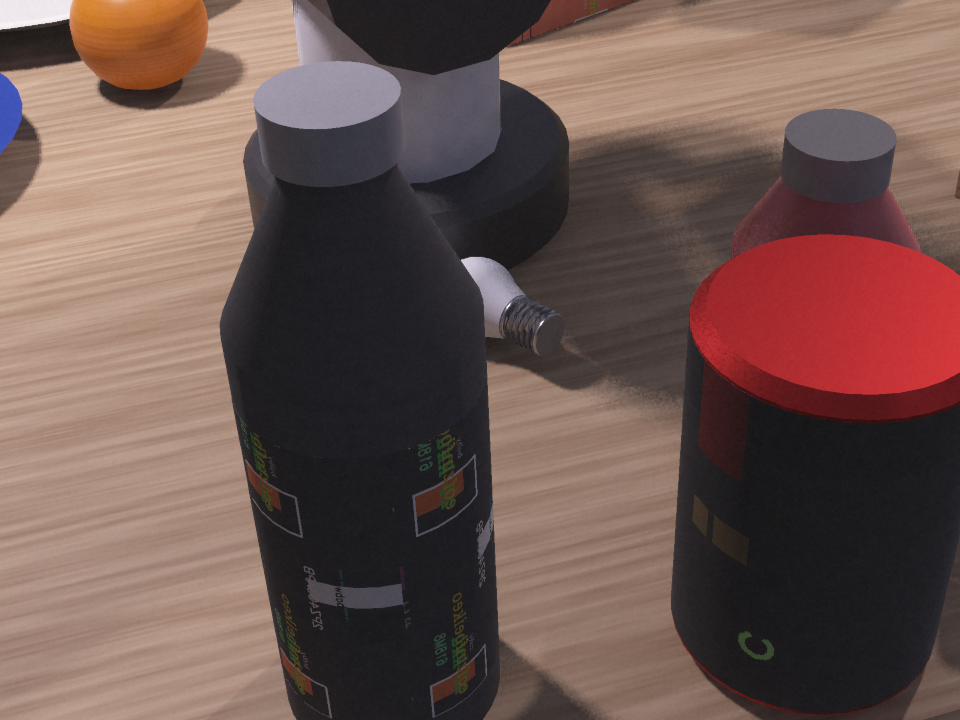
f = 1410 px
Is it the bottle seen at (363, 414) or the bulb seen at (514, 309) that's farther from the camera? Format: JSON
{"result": "bulb"}
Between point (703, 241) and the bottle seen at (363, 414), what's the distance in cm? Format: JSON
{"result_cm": 29.6}
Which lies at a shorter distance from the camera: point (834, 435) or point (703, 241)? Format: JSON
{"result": "point (834, 435)"}
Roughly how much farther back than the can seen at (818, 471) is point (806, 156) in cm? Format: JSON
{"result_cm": 5.7}
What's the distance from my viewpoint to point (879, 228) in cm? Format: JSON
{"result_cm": 38.9}
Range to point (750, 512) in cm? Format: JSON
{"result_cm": 34.1}
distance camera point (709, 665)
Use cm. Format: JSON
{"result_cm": 38.3}
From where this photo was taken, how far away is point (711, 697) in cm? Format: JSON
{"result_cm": 38.5}
